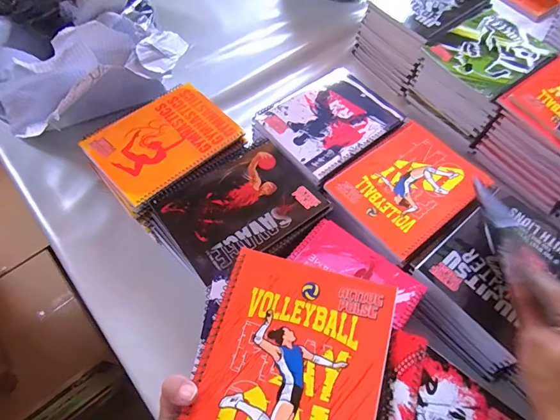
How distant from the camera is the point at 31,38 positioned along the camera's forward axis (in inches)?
26.39

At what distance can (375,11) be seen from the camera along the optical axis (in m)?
0.72

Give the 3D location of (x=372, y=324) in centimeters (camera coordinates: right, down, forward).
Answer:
(7.8, 9.8, 31.8)

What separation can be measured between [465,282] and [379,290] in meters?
0.20

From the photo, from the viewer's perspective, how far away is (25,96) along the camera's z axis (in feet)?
1.76

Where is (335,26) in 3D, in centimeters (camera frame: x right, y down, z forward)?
(12.1, -40.4, 82.5)

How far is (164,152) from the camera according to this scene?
1.800 feet

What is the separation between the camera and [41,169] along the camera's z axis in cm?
61.8

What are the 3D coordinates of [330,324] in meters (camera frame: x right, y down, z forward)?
(0.044, 0.099, 0.324)

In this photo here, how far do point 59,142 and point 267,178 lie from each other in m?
0.37

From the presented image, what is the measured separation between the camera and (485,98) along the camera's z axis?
0.60 meters

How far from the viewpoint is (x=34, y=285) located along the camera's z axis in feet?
2.99

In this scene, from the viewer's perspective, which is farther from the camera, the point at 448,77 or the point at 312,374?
the point at 448,77

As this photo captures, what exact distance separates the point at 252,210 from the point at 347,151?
0.569 feet

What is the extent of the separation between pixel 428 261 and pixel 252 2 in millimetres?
719

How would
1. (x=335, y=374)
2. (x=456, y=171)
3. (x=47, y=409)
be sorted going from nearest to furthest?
(x=335, y=374) → (x=456, y=171) → (x=47, y=409)

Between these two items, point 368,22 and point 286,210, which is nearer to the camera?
point 286,210

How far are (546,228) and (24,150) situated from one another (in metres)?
0.80

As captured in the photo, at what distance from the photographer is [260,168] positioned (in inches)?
21.30

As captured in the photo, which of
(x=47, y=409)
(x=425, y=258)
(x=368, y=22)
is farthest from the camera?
(x=47, y=409)

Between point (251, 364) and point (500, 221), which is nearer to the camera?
point (251, 364)

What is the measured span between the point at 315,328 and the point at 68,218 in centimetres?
45.5

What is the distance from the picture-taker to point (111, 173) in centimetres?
52.6
